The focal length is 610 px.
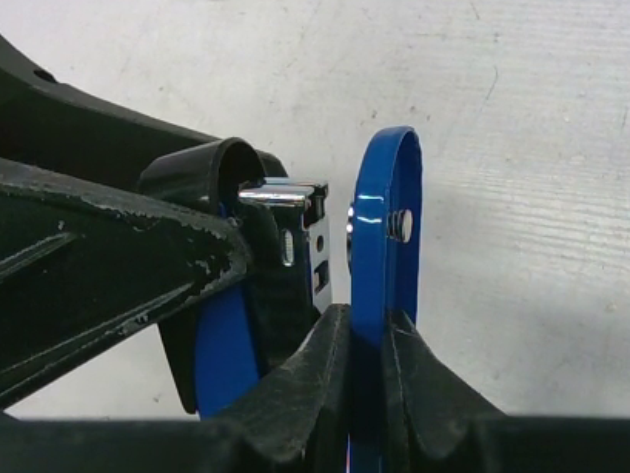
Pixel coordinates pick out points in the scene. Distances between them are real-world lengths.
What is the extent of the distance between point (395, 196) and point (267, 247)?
0.032 metres

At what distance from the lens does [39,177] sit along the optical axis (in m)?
0.129

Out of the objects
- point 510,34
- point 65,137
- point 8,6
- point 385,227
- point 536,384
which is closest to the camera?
point 385,227

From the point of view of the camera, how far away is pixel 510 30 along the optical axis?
11.86 inches

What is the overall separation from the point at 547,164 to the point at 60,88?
0.685 ft

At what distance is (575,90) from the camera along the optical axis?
0.279 metres

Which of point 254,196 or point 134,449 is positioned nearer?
point 134,449

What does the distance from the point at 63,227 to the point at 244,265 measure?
3.7 centimetres

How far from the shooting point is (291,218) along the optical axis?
135 millimetres

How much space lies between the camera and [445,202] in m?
0.309

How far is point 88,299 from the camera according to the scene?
0.440ft

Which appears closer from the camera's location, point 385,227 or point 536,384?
point 385,227

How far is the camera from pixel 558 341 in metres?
0.267

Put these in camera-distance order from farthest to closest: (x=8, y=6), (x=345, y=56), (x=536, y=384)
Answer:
(x=8, y=6) > (x=345, y=56) > (x=536, y=384)

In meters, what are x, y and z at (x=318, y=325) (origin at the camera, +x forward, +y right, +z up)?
(0.129, 0.001, -0.019)

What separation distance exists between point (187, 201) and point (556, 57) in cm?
22.3

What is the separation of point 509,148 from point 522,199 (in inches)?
1.07

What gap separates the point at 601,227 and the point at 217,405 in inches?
7.72

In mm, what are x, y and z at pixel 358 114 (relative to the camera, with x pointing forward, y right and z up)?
(347, 25, 69)

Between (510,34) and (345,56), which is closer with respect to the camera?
(510,34)

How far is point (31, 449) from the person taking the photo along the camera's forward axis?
3.4 centimetres

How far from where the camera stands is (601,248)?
0.262m

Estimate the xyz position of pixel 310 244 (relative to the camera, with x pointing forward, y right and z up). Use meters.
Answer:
(0.137, -0.001, -0.002)
